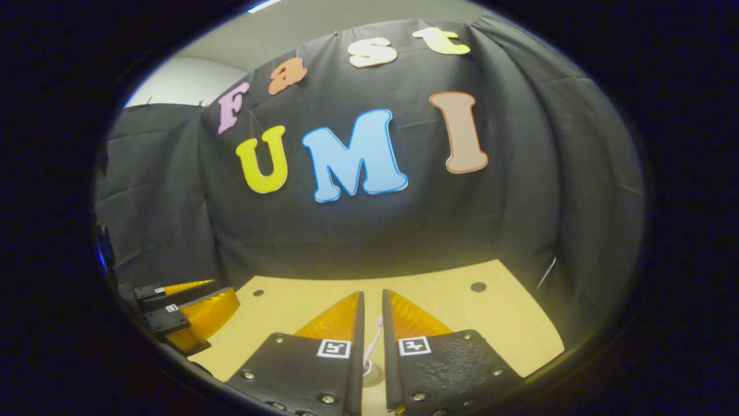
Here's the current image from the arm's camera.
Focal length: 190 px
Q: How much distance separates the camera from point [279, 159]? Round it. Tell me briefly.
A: It's about 67 cm away.
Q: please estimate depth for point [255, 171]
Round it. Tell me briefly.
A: Point [255, 171] sits about 72 cm away.
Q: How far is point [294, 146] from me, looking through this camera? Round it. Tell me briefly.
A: It's 63 cm away.
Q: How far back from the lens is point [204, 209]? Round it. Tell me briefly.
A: Roughly 85 cm from the viewpoint.
